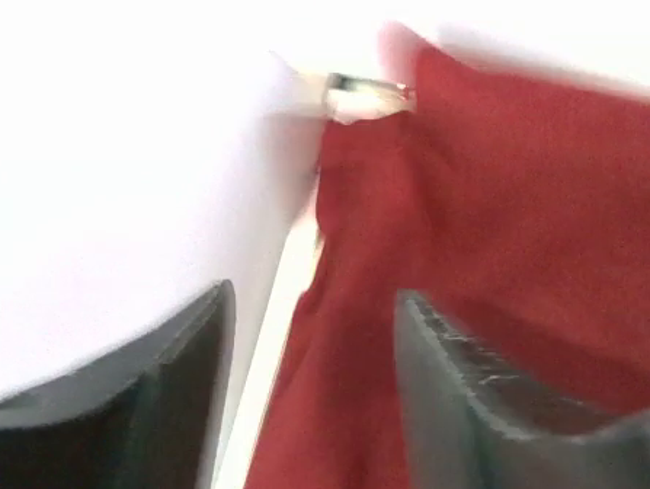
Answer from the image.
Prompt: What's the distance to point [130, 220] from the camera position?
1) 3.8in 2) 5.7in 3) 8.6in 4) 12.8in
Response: 3

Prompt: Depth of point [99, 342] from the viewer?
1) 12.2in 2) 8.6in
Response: 2

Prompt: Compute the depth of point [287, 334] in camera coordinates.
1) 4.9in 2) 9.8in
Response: 2

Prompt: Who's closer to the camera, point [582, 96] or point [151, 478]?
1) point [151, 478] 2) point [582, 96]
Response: 1

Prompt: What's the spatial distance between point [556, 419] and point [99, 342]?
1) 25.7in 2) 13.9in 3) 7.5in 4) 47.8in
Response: 3

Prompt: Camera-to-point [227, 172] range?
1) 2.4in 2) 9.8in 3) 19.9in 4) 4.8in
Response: 2

